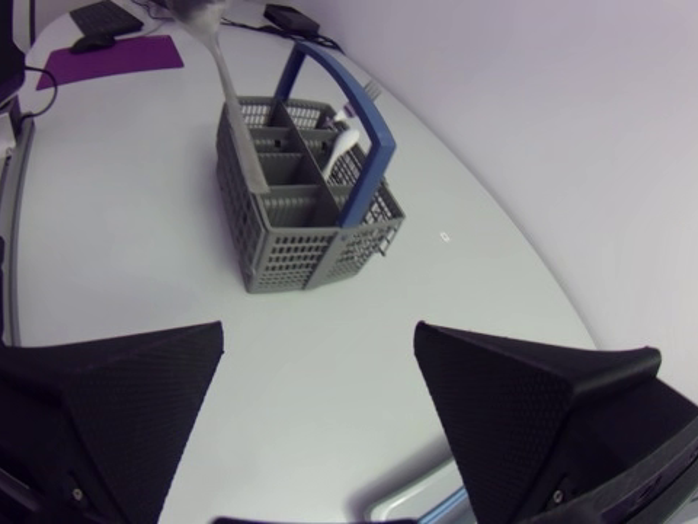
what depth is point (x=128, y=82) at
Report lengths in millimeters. approx. 477 millimeters
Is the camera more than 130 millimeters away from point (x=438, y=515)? yes
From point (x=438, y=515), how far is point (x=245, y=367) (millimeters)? approx. 266 millimeters
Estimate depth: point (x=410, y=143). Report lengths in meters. approx. 0.706 meters
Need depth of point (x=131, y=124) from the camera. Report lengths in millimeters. approx. 419 millimeters
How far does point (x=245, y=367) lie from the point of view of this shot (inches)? approx. 11.9 inches
